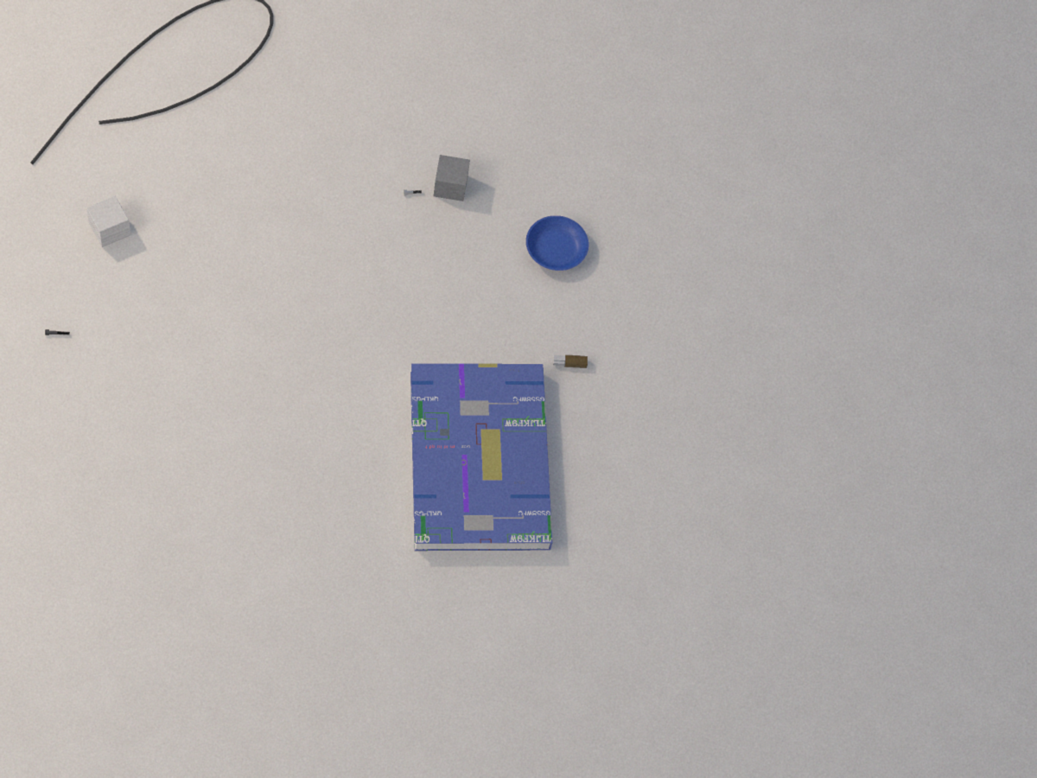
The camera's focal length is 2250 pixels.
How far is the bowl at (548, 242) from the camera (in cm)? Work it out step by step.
Real size ≈ 8.3 cm
Edge pixels: (525, 242), (588, 242)
Size in pixels = 588 − 525 = 63 px
Distance from the camera = focal length × real size ÷ size in pixels = 2250 × 8.3 ÷ 63 = 296.4 cm
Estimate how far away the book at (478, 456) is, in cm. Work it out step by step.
Real size ≈ 17.0 cm
Edge pixels: (412, 458), (547, 455)
Size in pixels = √((547 − 412)² + (458 − 455)²) = 135 px
Distance from the camera = focal length × real size ÷ size in pixels = 2250 × 17.0 ÷ 135 = 283.3 cm
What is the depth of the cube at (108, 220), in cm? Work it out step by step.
Real size ≈ 5.4 cm
Edge pixels: (100, 201), (117, 240)
Size in pixels = √((117 − 100)² + (240 − 201)²) = 43 px
Distance from the camera = focal length × real size ÷ size in pixels = 2250 × 5.4 ÷ 43 = 282.6 cm
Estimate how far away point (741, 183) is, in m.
3.063
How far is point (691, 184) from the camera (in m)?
3.055
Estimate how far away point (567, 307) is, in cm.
295.3
